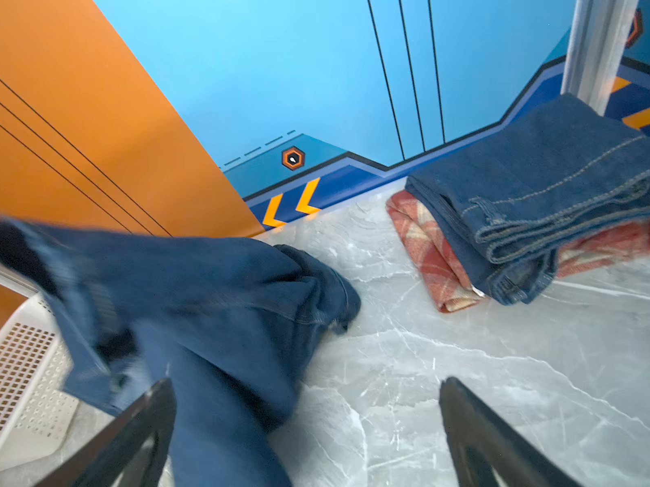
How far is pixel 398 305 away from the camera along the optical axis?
0.375 metres

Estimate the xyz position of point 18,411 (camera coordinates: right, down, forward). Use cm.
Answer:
(-45.9, 23.6, 38.3)

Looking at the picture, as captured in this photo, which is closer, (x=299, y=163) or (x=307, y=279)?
(x=307, y=279)

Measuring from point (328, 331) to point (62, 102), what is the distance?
1.730 ft

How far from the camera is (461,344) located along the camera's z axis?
32.1cm

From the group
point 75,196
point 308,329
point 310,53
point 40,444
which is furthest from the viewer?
point 75,196

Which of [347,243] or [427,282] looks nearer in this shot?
[427,282]

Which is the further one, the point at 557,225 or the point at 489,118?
the point at 489,118

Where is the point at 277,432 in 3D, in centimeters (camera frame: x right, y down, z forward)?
(-5.9, 21.5, 33.6)

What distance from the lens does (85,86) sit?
1.265 ft

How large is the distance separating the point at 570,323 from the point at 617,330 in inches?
1.28

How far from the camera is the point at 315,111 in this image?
1.467ft

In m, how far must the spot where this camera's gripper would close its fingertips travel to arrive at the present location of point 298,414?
0.287

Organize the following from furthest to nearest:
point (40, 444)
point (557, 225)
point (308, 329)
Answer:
point (40, 444) → point (308, 329) → point (557, 225)

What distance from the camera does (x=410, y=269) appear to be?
399 mm

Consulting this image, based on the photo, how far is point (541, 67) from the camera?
434 millimetres

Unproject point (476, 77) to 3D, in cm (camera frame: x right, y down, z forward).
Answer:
(23.3, -24.1, 43.4)

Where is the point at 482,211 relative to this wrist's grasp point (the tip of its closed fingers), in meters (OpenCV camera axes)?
(0.168, -0.079, 0.197)

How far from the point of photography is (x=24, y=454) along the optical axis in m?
0.397

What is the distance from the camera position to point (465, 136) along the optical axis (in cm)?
50.2

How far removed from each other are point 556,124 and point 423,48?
0.644 feet

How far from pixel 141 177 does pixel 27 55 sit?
0.209 meters

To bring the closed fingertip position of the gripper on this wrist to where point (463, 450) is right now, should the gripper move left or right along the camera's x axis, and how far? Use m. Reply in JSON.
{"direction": "right", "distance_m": 0.049}

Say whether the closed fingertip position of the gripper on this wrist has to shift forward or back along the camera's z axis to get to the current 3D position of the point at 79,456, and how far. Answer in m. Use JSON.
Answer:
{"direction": "back", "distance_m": 0.035}

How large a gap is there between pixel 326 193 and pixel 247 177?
16.1cm

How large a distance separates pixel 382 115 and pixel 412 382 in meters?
0.377

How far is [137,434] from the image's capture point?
0.235ft
